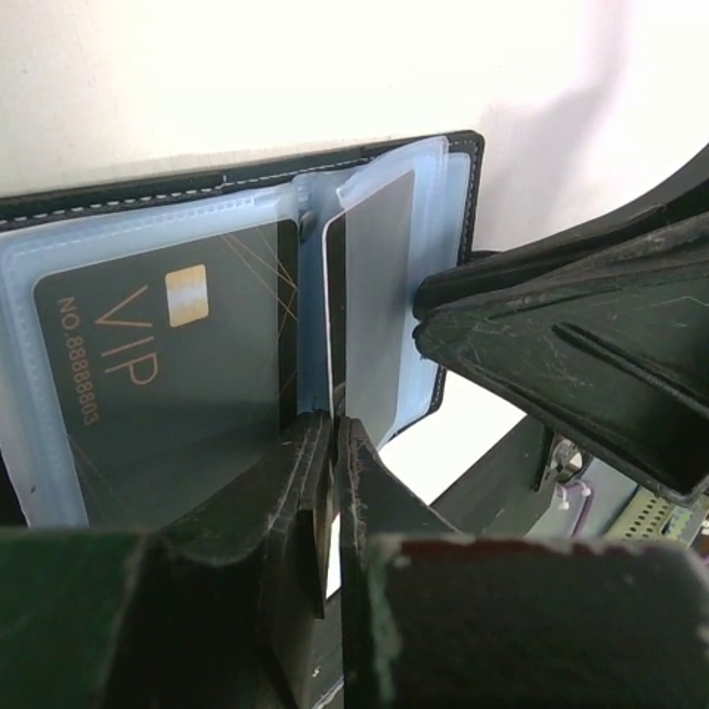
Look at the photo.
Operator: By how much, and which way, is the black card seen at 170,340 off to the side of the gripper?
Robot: 30 mm left
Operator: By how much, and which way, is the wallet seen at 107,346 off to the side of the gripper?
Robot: 38 mm left
